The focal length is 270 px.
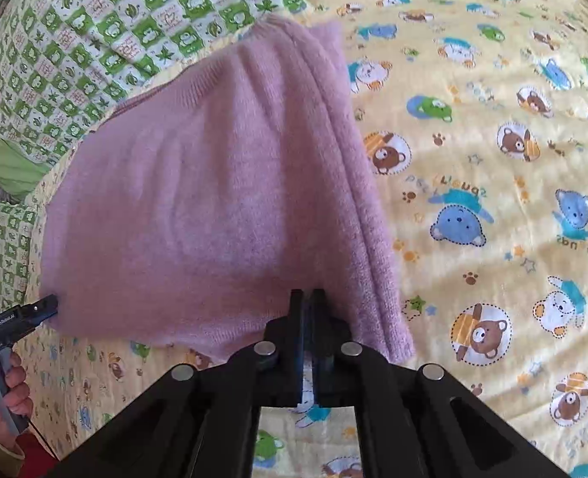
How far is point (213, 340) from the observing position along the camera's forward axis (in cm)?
13.4

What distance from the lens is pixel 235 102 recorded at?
0.522 ft

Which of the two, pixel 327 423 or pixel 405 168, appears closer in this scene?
pixel 327 423

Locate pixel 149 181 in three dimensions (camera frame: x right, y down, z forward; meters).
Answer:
(-0.112, -0.043, 0.179)

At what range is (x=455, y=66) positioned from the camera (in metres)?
0.13

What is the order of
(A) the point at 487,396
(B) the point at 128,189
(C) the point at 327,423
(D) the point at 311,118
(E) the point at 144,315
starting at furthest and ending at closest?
(B) the point at 128,189 → (E) the point at 144,315 → (D) the point at 311,118 → (C) the point at 327,423 → (A) the point at 487,396

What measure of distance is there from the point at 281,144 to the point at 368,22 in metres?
0.16

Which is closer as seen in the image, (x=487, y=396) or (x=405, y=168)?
(x=487, y=396)

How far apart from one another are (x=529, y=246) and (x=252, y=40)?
242mm

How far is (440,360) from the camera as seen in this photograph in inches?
3.83

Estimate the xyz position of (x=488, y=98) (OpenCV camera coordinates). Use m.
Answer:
(0.129, -0.092, 0.122)

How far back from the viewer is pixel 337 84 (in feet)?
0.45

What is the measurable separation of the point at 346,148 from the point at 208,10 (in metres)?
0.29

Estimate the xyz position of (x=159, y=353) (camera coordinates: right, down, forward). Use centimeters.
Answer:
(-9.5, 8.1, 15.7)

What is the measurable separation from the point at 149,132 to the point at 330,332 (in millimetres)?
222

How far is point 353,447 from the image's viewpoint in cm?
9.9

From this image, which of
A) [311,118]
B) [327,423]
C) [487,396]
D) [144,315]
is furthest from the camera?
[144,315]

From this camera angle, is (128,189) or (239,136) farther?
(128,189)

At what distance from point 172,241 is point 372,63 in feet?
0.61

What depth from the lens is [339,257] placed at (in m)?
0.11

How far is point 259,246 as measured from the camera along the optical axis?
0.14 meters

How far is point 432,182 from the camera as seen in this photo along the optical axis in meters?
0.13

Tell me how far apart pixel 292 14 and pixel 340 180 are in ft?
0.82
